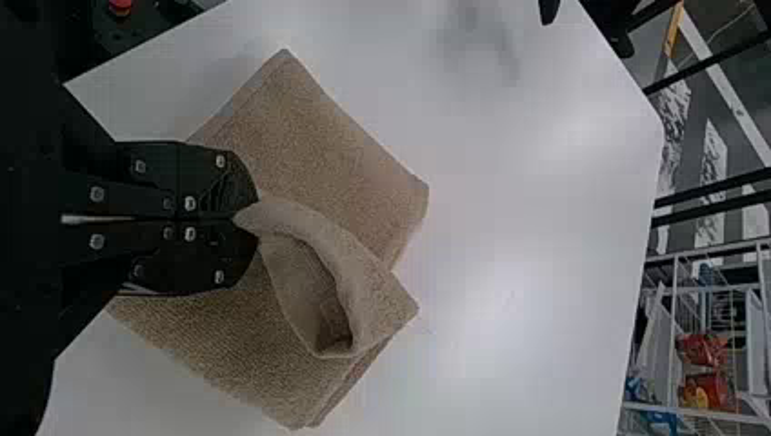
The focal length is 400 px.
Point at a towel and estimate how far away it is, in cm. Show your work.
Position in the image: (319, 135)
Opposite edges: (186, 362), (375, 141)
Span in pixels = √((375 − 186)² + (362 − 141)²) = 291 px
True span ≈ 20.8 cm
Distance = focal length × true span / span in pixels = 400 × 20.8 / 291 = 28.6 cm
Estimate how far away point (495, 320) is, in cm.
39.4
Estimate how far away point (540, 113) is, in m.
0.55
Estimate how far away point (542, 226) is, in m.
0.48
